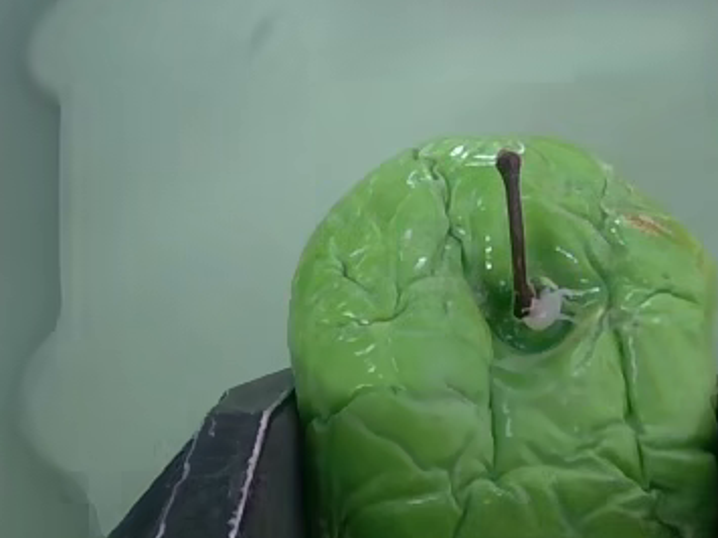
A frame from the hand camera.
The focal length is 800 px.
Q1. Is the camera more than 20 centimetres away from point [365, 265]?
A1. no

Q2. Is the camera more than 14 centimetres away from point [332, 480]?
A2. no

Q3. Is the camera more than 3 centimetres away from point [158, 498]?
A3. yes

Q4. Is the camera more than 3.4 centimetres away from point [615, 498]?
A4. yes

